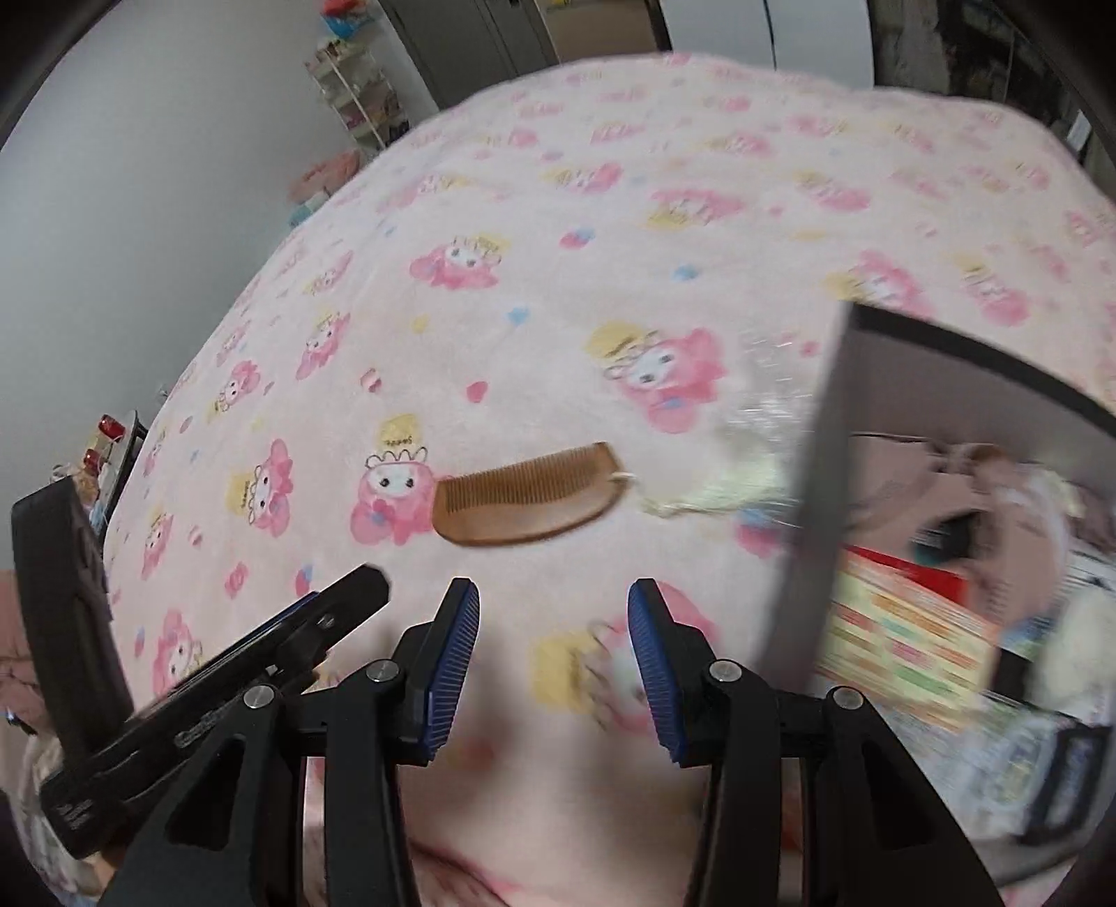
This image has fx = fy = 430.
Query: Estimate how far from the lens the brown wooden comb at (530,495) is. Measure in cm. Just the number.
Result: 25.8
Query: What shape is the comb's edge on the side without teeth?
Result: It is a smooth, curved edge.
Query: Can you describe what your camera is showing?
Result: A wooden comb with a pale tassel lies on a pink-and-white cartoon-print bedspread, with an open grey box of assorted items on the right and gripper jaws in the foreground.
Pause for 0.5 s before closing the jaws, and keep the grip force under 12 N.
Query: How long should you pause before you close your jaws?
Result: I should pause for 0.5 s.
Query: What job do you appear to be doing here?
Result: I seem to be picking up or putting down a comb on a bed beside an open storage box.
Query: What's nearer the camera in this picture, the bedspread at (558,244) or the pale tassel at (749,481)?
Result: pale tassel
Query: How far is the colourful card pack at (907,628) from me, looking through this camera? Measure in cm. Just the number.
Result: 13.0
